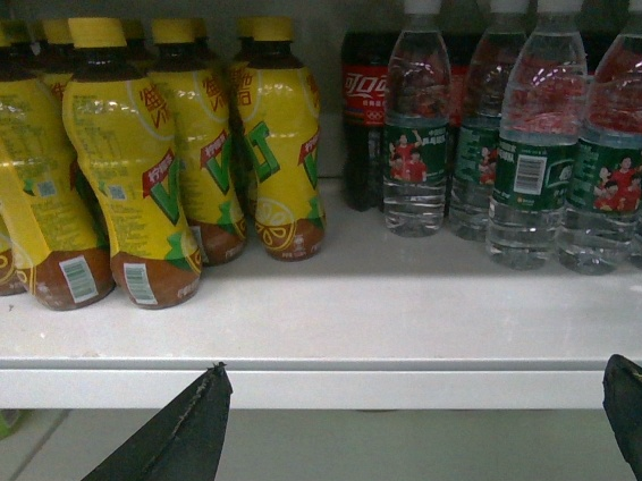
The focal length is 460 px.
Question: Q: how far are the fingertips from the cola bottle at <365, 114>?
Answer: 16 inches

